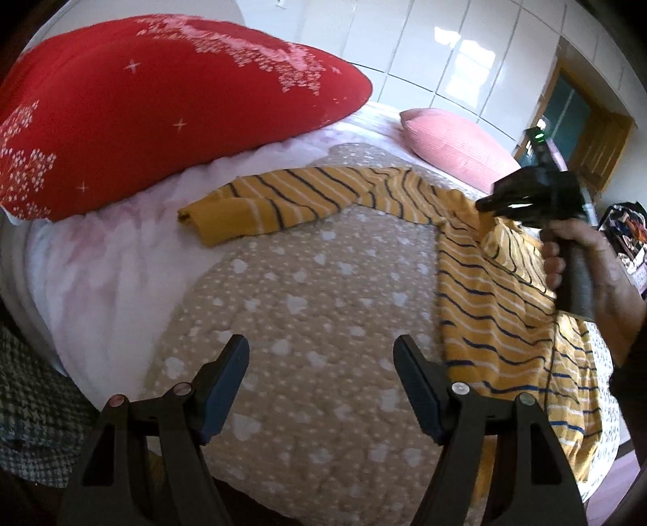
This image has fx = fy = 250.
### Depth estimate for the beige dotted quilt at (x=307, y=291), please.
8.1 inches

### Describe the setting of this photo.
It is a bedroom, looking across a bed near a white tiled wall.

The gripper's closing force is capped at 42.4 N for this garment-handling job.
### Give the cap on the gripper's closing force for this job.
42.4 N

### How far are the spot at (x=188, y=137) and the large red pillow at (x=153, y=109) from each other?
2.6 inches

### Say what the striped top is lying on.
The striped top is lying on a heart-print quilt on the bed.

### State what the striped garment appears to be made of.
It appears to be made of soft knitted fabric.

